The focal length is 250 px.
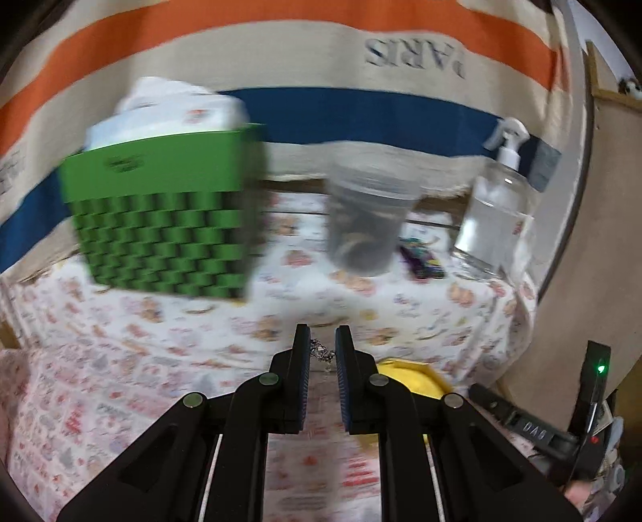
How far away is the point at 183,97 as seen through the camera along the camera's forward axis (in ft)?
0.464

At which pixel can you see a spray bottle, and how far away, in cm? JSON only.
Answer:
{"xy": [496, 217], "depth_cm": 24.9}

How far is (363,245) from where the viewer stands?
0.756 feet

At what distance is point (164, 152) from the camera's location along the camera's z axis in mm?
122

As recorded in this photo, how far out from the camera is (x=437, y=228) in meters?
0.331

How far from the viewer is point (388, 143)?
0.245 meters

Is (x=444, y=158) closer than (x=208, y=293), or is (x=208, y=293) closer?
(x=208, y=293)

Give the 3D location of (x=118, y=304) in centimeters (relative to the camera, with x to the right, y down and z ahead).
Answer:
(-23.2, 4.2, 21.2)

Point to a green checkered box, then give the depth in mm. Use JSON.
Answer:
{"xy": [161, 225], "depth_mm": 151}

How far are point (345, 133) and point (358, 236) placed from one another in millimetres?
125

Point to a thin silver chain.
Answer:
(321, 353)

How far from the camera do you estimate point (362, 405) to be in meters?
0.070

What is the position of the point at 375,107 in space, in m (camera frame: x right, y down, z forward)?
(0.062, -0.178, 0.227)

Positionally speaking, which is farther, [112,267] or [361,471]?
[361,471]

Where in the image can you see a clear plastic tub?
[367,225]

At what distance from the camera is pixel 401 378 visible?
0.876ft

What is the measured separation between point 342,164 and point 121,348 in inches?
14.76

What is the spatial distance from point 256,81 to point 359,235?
0.628 ft

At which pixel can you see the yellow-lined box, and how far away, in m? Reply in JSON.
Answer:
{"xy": [405, 374], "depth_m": 0.270}

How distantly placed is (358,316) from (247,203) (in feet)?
0.512

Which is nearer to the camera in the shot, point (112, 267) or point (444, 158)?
point (112, 267)

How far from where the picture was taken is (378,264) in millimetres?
245
